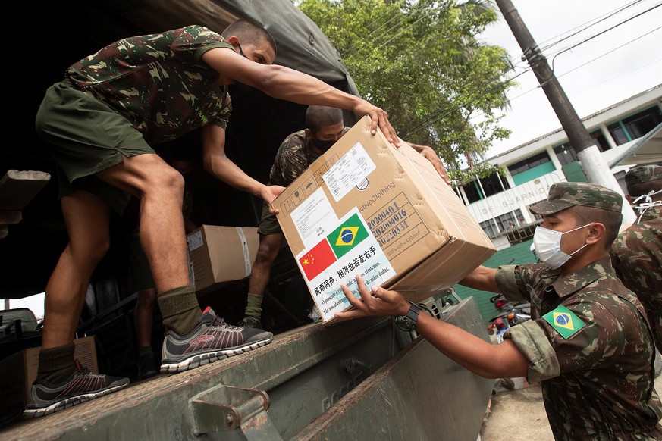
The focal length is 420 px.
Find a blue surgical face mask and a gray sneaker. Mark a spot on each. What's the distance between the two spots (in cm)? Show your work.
Blue surgical face mask: pixel (552, 246), depth ≈ 124.4 cm
Gray sneaker: pixel (208, 343), depth ≈ 92.9 cm
Difference in the image plane ≈ 93.5 cm
Depth difference = 124.4 - 92.9 = 31.5 cm
Total distance = √(difference in the image plane² + depth difference²) = √(93.5² + 31.5²) = 98.7 cm
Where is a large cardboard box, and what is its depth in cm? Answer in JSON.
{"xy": [377, 223], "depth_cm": 100.6}
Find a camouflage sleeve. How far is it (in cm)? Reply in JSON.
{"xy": [588, 342], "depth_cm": 97.6}
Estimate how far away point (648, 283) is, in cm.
178.2
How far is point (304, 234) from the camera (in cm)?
112.4
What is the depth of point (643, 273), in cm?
179.2
